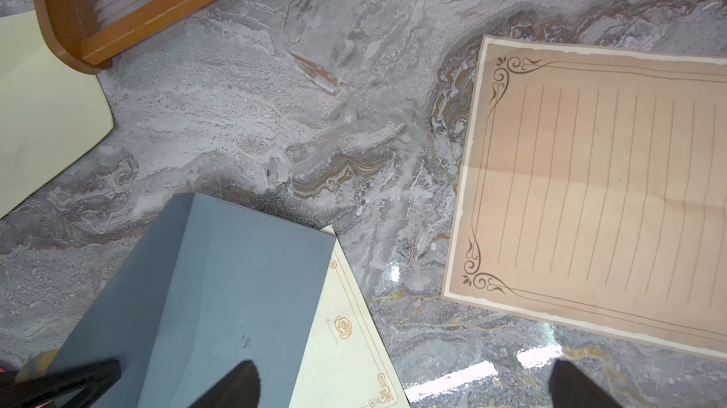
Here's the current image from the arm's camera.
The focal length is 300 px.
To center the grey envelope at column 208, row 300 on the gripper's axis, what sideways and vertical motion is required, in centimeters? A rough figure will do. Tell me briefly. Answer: Go 17 cm left and 9 cm down.
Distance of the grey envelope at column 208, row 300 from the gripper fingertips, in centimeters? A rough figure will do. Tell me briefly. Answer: 23 cm in a straight line.
